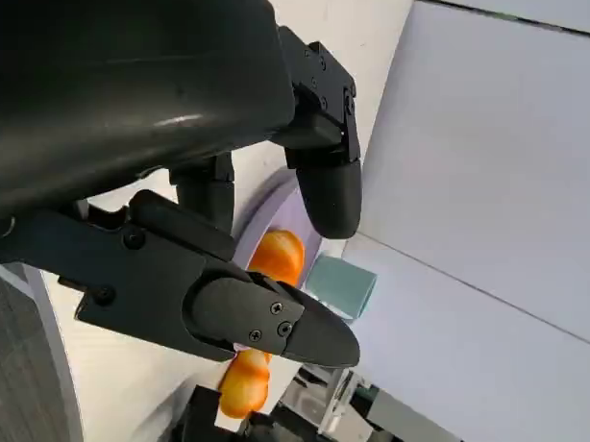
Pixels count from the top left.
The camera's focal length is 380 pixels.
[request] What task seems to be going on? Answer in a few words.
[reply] Robot arms handling bread
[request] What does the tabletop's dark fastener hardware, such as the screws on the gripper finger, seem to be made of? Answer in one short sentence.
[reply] The screws seem to be made of metal.
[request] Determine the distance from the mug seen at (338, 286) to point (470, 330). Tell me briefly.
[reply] 0.302 m or so.
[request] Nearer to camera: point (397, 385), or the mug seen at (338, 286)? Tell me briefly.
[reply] Closer: the mug seen at (338, 286)
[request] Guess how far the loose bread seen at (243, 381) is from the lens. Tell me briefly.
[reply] That's 0.450 m.
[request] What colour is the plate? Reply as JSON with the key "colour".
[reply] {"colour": "light purple"}
